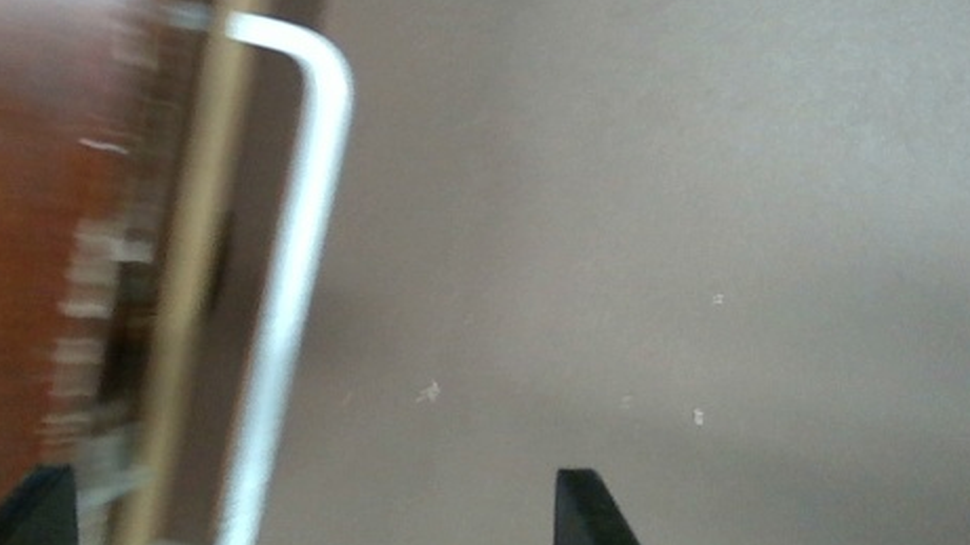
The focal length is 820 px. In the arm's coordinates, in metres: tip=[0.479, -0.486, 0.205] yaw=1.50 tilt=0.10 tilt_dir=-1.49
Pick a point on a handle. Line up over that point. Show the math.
Handle: at (289, 299)
Going straight down, the gripper lands at: (391, 291)
Offset right in the image ≈ -0.016 m
Offset up in the image ≈ 0.031 m
Image right, in the arm's axes = (cos(yaw), sin(yaw)) = (cos(1.50), sin(1.50)) = (0.071, 0.997)
Image up, in the arm's axes = (-sin(yaw), cos(yaw)) = (-0.997, 0.071)
Move = offset right × image right + offset up × image up = -0.016 × (0.071, 0.997) + 0.031 × (-0.997, 0.071) = (-0.032, -0.014) m
Goal = tip + move = (0.479, -0.486) + (-0.032, -0.014) = (0.447, -0.500) m
Length of the move = √((-0.032)² + (-0.014)²) = 0.035 m
Lined up before moving (within 0.02 m)? 0.035 ≥ 0.02, so no
